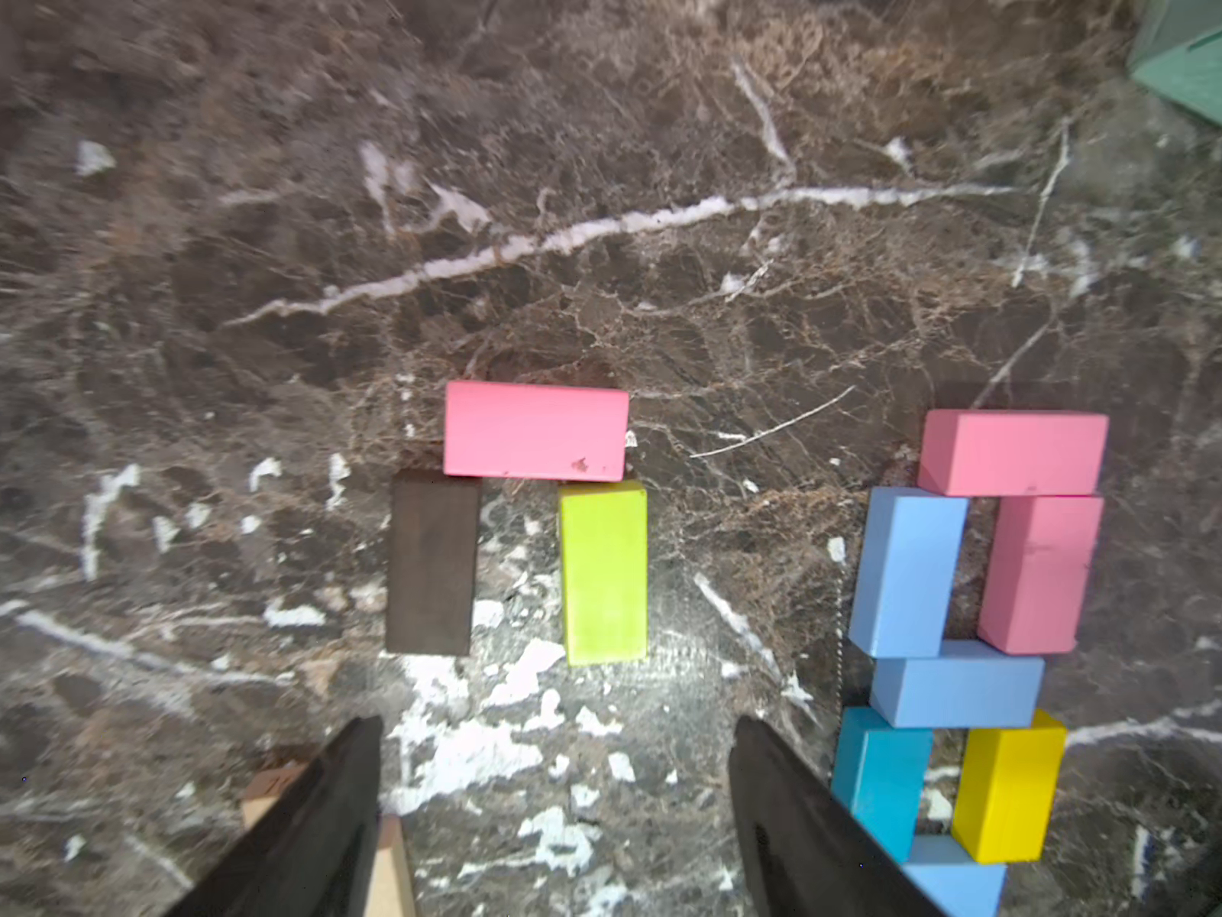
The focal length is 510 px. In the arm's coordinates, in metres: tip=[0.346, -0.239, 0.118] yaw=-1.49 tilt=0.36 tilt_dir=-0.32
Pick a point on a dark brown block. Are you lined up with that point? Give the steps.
Dark brown block: at (432, 501)
Spot straight below the gripper: (518, 562)
Gap right in the image ≈ -0.029 m
Gap up in the image ≈ 0.026 m
Image right, in the arm's axes = (cos(yaw), sin(yaw)) = (cos(-1.49), sin(-1.49)) = (0.081, -0.997)
Image up, in the arm's axes = (-sin(yaw), cos(yaw)) = (0.997, 0.081)
Move = gap right × image right + gap up × image up = -0.029 × (0.081, -0.997) + 0.026 × (0.997, 0.081) = (0.024, 0.031) m
Goal = tip + move = (0.346, -0.239) + (0.024, 0.031) = (0.370, -0.208) m
Length of the move = √(0.024² + 0.031²) = 0.039 m
Lined up (within 0.02 m)? 0.039 ≥ 0.02, so no
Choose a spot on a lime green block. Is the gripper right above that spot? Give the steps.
Lime green block: at (606, 510)
Spot straight below the gripper: (518, 562)
Gap right in the image ≈ 0.030 m
Gap up in the image ≈ 0.022 m
Image right, in the arm's axes = (cos(yaw), sin(yaw)) = (cos(-1.49), sin(-1.49)) = (0.081, -0.997)
Image up, in the arm's axes = (-sin(yaw), cos(yaw)) = (0.997, 0.081)
Move = gap right × image right + gap up × image up = 0.030 × (0.081, -0.997) + 0.022 × (0.997, 0.081) = (0.024, -0.028) m
Goal = tip + move = (0.346, -0.239) + (0.024, -0.028) = (0.370, -0.267) m
Length of the move = √(0.024² + (-0.028)²) = 0.037 m
Lined up (within 0.02 m)? 0.037 ≥ 0.02, so no
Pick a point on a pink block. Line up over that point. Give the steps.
Pink block: at (519, 431)
Spot straight below the gripper: (518, 562)
Gap right in the image ≈ 0.000 m
Gap up in the image ≈ 0.048 m
Image right, in the arm's axes = (cos(yaw), sin(yaw)) = (cos(-1.49), sin(-1.49)) = (0.081, -0.997)
Image up, in the arm's axes = (-sin(yaw), cos(yaw)) = (0.997, 0.081)
Move = gap right × image right + gap up × image up = 0.000 × (0.081, -0.997) + 0.048 × (0.997, 0.081) = (0.048, 0.004) m
Goal = tip + move = (0.346, -0.239) + (0.048, 0.004) = (0.394, -0.235) m
Length of the move = √(0.048² + 0.004²) = 0.048 m
Lined up to begin with (within 0.02 m)? 0.048 ≥ 0.02, so no
